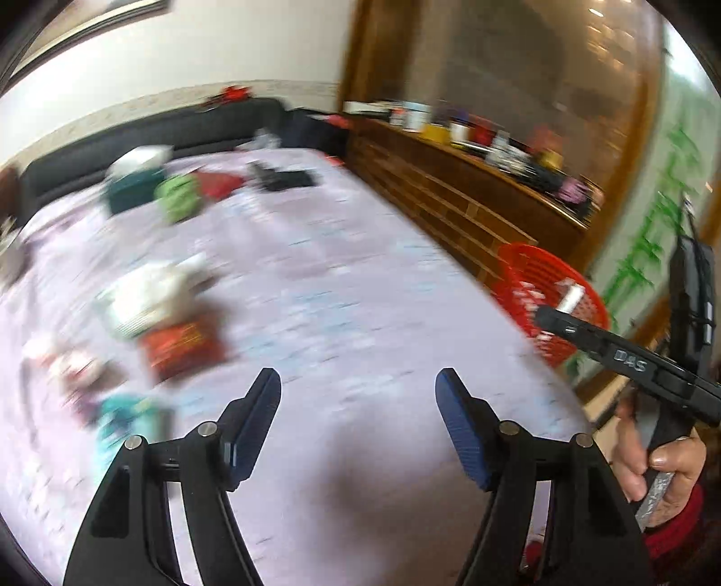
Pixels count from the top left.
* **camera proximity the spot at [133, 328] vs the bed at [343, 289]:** spot at [133, 328]
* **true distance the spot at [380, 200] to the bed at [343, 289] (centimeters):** 26.7
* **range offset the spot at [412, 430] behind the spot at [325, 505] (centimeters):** 5.3
